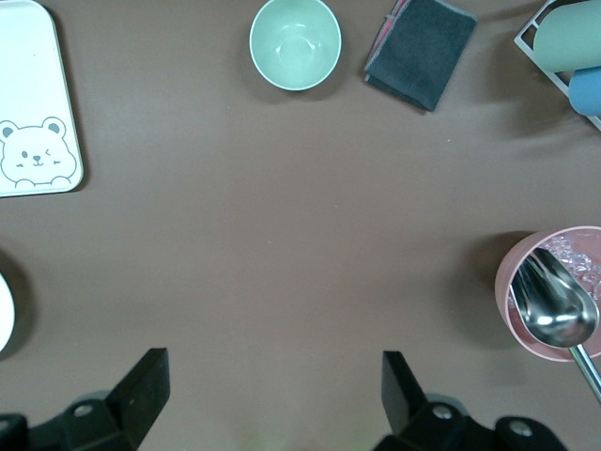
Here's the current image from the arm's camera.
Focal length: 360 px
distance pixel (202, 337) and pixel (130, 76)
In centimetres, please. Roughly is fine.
42
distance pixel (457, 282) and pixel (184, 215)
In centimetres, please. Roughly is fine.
44
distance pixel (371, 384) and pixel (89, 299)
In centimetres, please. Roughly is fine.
49
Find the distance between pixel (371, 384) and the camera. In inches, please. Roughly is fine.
24
